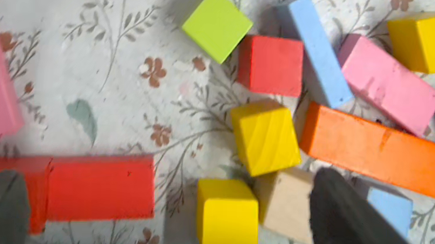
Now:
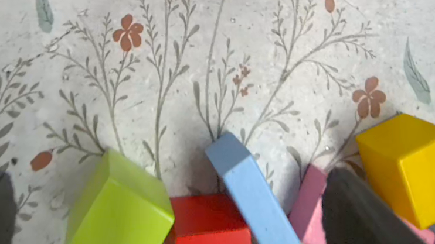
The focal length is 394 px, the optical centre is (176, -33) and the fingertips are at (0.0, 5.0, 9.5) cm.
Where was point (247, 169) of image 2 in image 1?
[305, 9]
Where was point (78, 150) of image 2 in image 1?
out of view
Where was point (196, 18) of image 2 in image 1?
out of view
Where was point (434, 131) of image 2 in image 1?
out of view
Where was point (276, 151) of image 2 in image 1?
[325, 19]
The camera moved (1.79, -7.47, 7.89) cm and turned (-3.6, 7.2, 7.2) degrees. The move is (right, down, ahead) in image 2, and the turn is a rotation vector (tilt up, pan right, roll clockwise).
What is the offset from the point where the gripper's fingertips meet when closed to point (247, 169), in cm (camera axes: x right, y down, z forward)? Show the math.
Same point in image 1: (305, 9)
Lens distortion: small
With the camera's turn undone = (305, 9) rotated by (3.6, -7.2, -7.2) degrees = (254, -30)
Disparity in y = -30 - 169 = -199 px
Pixels from centre = -30 - (-33) = 3 px
Depth = (focal length * move down - pixels from centre * move ahead) / disparity = (394 * (-7.47) - 3 * 7.89) / (-199) = (-2943.18 - 23.67) / (-199) = -2966.85 / (-199) = 14.9 cm
Right of the camera: about 2.7 cm
Down from the camera: about 7.2 cm
Offset = (right, down, depth) - fingertips = (2.7, 7.2, 14.9) - (0.0, 5.0, 9.5) = (2.7, 2.2, 5.4) cm
Between the fingers? no
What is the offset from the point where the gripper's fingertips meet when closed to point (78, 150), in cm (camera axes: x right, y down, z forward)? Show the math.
Same point in image 1: out of view, so can't triangulate
Estimated depth: about 16.6 cm
Right of the camera: about -4.1 cm
Down from the camera: about 7.2 cm
Offset = (right, down, depth) - fingertips = (-4.1, 7.2, 16.6) - (0.0, 5.0, 9.5) = (-4.1, 2.2, 7.1) cm
Between the fingers? no
